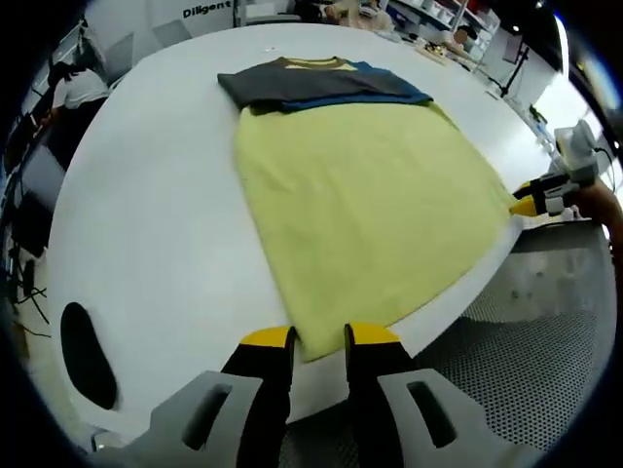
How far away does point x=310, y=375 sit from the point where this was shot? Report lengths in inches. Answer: 4.4 inches
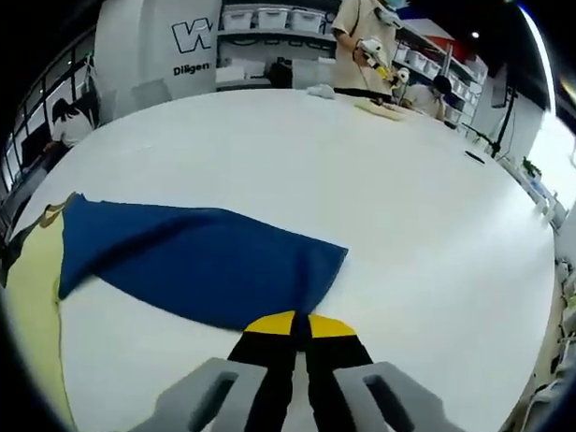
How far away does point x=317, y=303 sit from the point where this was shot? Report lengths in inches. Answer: 4.8 inches
